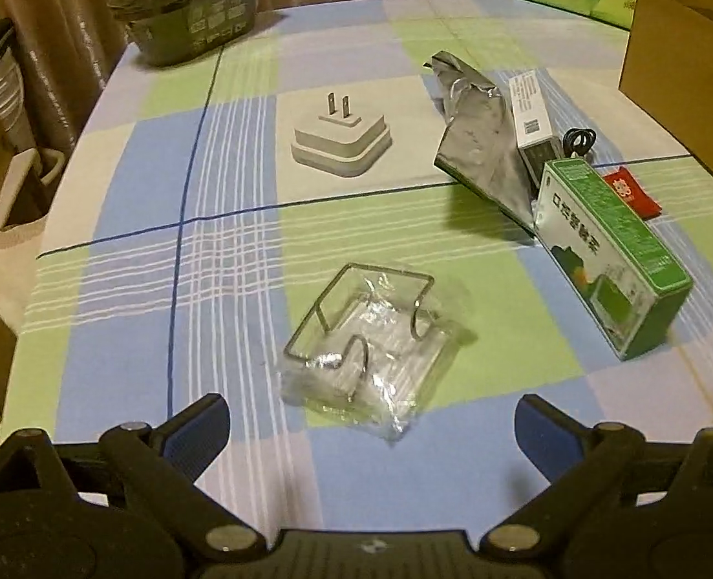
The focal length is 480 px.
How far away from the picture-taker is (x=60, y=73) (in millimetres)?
1233

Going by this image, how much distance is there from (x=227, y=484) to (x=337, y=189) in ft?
0.714

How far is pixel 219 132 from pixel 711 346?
0.419 m

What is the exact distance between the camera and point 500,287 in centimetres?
28.0

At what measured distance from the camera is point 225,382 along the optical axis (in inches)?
9.82

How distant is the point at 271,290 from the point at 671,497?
25.3 cm

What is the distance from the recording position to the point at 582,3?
577 mm

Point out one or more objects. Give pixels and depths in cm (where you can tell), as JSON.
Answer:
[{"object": "checked tablecloth", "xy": [227, 272], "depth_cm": 30.2}, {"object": "wire holder", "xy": [370, 334]}]

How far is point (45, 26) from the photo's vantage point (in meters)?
1.107

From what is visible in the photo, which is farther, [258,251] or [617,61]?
[617,61]

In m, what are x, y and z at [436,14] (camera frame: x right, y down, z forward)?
(0.106, -0.377, 0.580)

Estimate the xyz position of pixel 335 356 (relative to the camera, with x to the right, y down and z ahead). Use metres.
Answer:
(-0.011, 0.035, 0.250)

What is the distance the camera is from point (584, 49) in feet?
1.659

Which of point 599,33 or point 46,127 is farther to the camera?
point 46,127

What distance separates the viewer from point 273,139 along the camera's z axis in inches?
15.51

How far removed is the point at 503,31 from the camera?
21.21 inches

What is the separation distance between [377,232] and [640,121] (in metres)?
0.308

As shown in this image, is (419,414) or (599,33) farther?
(599,33)
